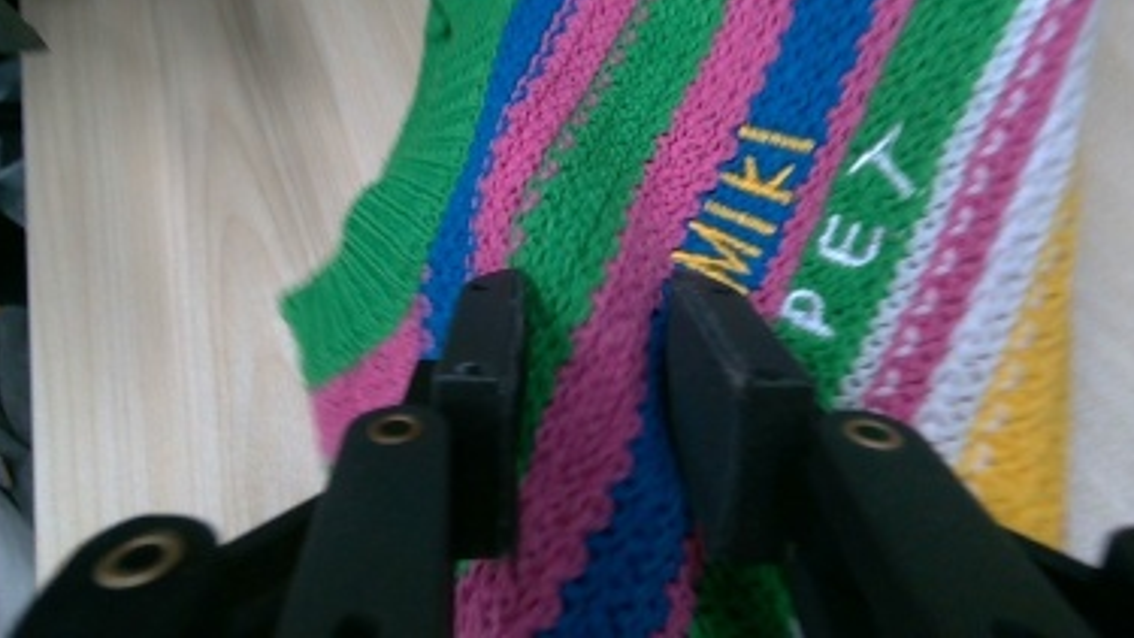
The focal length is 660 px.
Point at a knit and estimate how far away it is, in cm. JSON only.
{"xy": [748, 98], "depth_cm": 11.5}
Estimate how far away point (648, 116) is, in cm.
12.4
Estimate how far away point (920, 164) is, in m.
0.10
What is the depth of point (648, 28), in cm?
13.4
